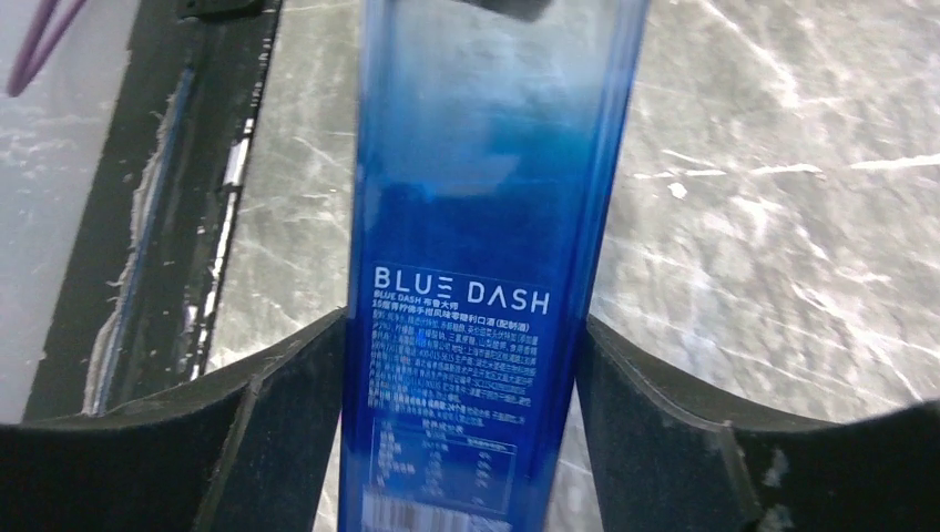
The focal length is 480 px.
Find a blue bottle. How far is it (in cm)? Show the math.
Location: (498, 78)
Edge pixels: (351, 258), (594, 270)
Size in pixels = sqrt((594 - 351)^2 + (270 - 258)^2) = 243 px
Real size: about 6.0 cm
Depth = focal length * real size / size in pixels = 480 * 6.0 / 243 = 11.9 cm
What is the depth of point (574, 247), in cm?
11.4
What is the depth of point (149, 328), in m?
0.29
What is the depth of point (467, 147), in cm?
11.1
